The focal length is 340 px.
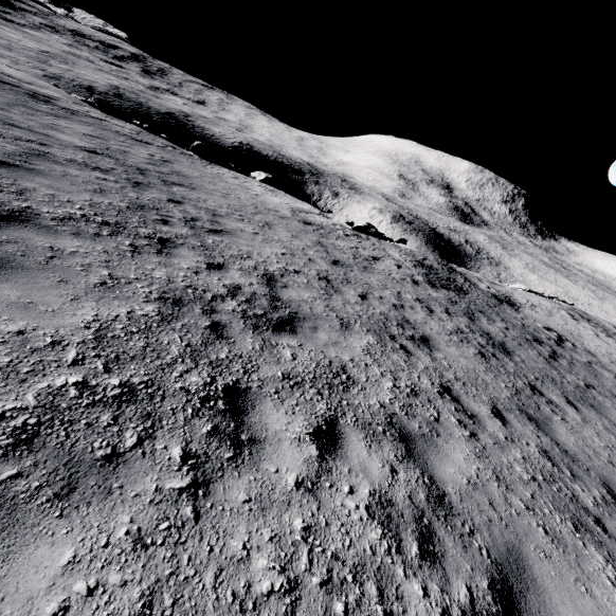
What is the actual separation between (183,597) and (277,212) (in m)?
13.7

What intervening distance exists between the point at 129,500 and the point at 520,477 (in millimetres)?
4712

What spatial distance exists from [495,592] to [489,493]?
128 cm

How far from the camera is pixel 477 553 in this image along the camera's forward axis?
302 cm

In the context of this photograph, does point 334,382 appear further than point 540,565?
Yes

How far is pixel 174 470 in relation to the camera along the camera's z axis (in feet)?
7.94

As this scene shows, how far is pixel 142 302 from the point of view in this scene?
4156mm

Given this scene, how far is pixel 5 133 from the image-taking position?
7.62 meters

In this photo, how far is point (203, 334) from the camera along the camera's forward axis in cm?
417

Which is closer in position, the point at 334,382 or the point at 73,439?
the point at 73,439

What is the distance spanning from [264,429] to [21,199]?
5.15 metres

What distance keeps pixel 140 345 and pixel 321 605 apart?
106 inches

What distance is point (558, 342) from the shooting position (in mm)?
14766

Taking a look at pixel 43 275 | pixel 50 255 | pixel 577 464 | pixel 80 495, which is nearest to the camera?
pixel 80 495

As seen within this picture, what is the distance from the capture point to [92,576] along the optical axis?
5.59 feet

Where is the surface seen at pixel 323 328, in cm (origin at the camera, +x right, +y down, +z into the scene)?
(27, 37, 610)

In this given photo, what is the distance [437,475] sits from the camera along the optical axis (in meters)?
3.74

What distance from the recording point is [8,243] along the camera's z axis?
153 inches

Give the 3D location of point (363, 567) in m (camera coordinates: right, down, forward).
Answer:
(0.39, 1.86, 2.41)

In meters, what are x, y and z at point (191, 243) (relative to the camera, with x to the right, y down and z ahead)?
(-2.40, -1.31, 6.89)

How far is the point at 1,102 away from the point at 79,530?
14.2 meters

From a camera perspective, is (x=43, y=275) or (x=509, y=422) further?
(x=509, y=422)

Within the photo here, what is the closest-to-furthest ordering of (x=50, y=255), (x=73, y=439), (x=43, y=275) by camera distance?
(x=73, y=439) → (x=43, y=275) → (x=50, y=255)
